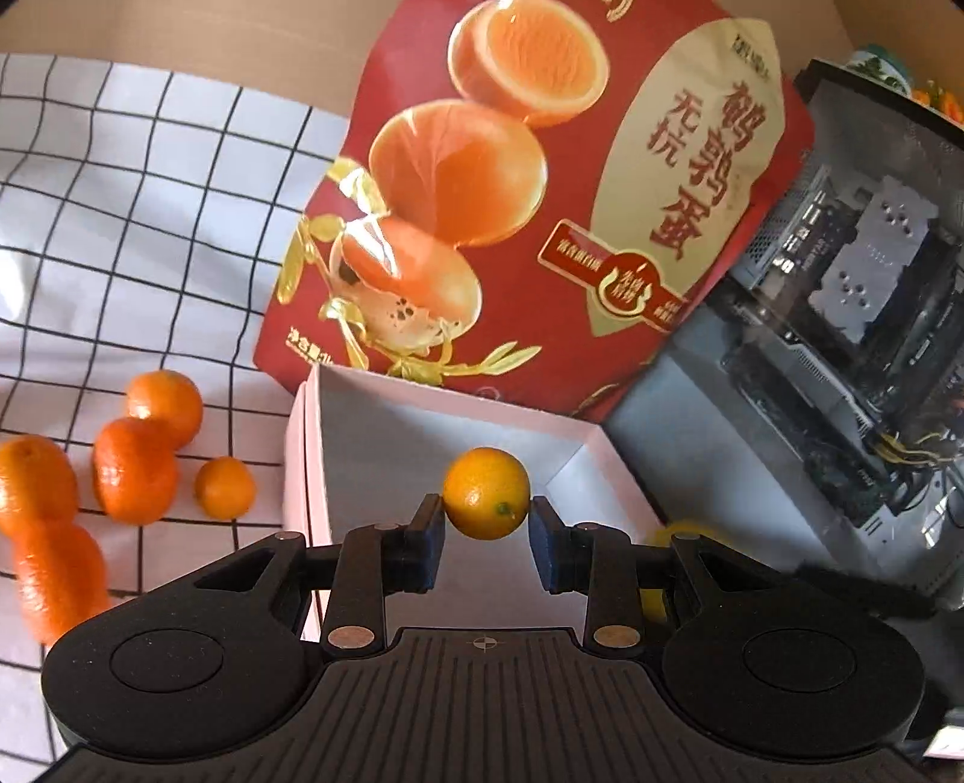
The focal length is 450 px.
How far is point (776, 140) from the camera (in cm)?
21.0
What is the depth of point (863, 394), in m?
0.231
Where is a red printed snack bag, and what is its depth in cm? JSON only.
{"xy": [547, 177], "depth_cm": 19.7}
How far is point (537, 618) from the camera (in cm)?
23.3
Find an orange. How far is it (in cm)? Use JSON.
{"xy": [487, 485], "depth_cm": 12.9}
